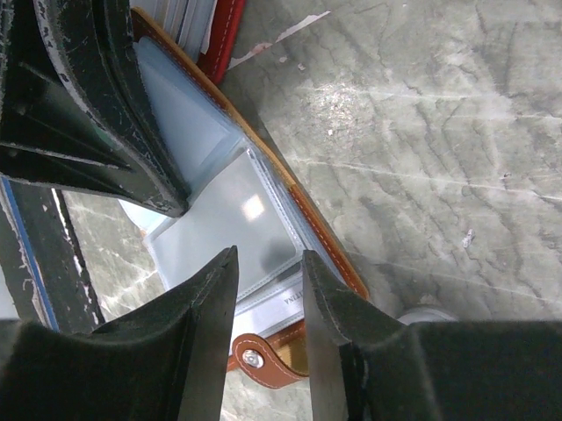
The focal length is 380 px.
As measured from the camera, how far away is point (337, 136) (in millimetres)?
150

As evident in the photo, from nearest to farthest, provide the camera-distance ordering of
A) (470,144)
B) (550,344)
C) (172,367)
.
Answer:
(550,344)
(172,367)
(470,144)

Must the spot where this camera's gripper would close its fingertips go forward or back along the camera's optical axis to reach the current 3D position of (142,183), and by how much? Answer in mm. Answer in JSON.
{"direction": "forward", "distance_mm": 22}

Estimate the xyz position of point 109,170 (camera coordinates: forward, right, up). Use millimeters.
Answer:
(167, -75, 18)

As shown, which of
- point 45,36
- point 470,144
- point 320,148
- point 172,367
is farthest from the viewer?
point 320,148

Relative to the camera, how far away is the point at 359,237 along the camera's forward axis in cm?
15.4

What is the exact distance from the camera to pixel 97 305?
27.2cm

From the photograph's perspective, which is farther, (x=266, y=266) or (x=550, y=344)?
(x=266, y=266)

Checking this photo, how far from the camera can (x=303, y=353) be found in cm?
16.9

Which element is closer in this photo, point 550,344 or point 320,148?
point 550,344

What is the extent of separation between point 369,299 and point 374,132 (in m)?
0.068

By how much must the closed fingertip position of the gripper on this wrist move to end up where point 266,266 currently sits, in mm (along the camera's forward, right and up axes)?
(18, -2, -6)

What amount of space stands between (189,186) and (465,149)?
0.394 ft

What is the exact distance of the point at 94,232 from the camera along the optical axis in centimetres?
25.3

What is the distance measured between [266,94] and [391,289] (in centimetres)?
9.6

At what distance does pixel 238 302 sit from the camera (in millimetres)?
178

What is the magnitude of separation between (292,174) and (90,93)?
0.269 feet

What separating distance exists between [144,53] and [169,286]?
117 mm

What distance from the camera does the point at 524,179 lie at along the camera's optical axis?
0.395ft

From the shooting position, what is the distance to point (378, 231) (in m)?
0.150

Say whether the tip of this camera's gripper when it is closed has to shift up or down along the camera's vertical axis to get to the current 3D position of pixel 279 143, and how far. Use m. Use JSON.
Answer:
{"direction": "up", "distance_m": 0.047}

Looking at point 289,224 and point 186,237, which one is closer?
point 289,224

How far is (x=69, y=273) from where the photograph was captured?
0.281 m

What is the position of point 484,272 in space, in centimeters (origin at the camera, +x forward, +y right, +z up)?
(13.2, 7.1, -2.2)

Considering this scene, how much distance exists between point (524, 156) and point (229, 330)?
0.109 m

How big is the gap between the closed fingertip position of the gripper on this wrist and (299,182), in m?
0.035

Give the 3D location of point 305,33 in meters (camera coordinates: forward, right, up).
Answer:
(0.148, 0.009, 0.069)
